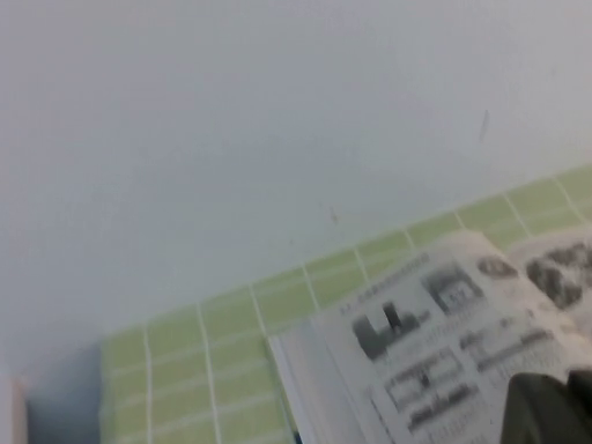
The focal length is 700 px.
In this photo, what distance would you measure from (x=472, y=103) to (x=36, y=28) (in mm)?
378

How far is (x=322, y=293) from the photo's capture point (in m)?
0.646

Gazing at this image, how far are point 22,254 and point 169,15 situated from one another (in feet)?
0.783

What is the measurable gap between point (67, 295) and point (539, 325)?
401 millimetres

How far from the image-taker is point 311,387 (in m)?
0.536

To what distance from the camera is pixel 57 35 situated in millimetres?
505

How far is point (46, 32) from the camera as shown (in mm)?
502

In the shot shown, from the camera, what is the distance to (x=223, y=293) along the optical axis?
681 mm

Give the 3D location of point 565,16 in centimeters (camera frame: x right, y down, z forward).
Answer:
(23.6, -18.0, 62.9)

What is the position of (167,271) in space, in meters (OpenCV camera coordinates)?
(-0.120, 0.046, 0.648)

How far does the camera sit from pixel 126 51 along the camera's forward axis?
0.524m

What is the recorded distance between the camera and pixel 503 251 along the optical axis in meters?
0.633

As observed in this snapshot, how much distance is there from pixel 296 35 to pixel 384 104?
0.109 metres

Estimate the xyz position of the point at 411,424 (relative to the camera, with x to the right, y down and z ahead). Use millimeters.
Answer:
(76, 134, 458)

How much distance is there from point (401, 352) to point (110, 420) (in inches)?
9.65

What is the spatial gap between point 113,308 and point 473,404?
353 millimetres

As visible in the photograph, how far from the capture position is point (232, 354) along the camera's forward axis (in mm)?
601

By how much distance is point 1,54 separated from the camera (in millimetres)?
500
